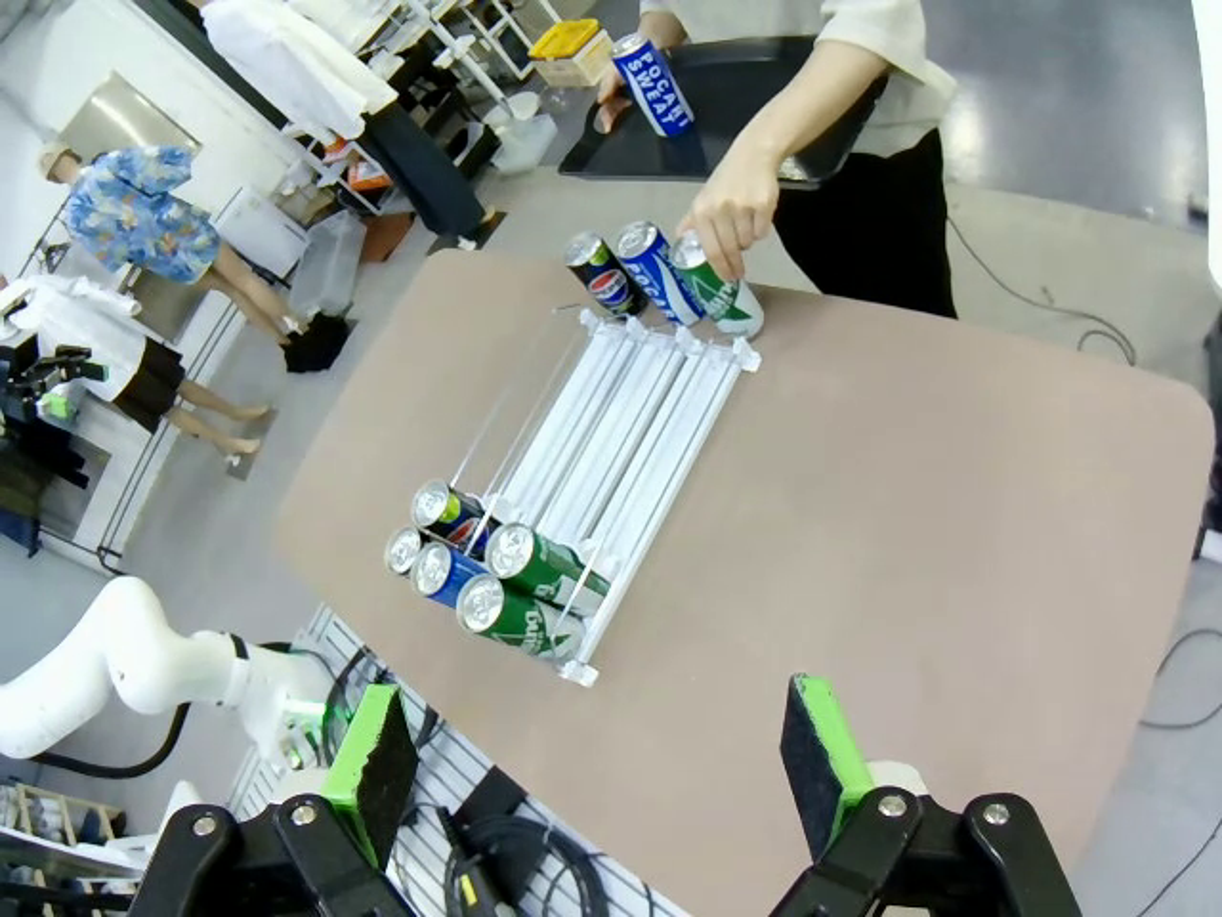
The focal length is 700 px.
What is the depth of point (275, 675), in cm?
96.3
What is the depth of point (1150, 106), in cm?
143.5
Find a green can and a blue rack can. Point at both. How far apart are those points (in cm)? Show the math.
Green can: pixel (516, 619), depth ≈ 58.5 cm
Blue rack can: pixel (443, 568), depth ≈ 62.0 cm
Gap in the image plane ≈ 8.2 cm
Depth gap = 62.0 - 58.5 = 3.5 cm
Straight-line distance = √(gap in the image plane² + depth gap²) = √(8.2² + 3.5²) = 8.9 cm
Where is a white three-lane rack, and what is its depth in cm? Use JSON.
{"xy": [604, 449], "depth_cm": 76.1}
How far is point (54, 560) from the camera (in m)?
3.124
